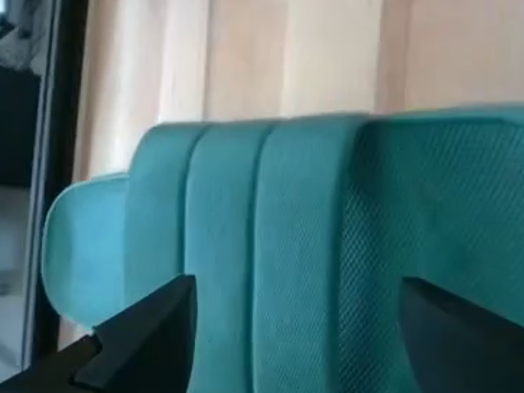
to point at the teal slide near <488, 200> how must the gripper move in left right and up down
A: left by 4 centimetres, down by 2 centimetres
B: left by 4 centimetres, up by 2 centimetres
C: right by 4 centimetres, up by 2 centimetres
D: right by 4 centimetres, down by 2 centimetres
C
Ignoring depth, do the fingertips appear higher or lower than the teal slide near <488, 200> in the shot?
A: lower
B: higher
A
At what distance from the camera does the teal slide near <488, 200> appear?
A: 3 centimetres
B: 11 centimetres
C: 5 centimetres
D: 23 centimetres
B
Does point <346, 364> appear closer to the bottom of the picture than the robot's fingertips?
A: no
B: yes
B
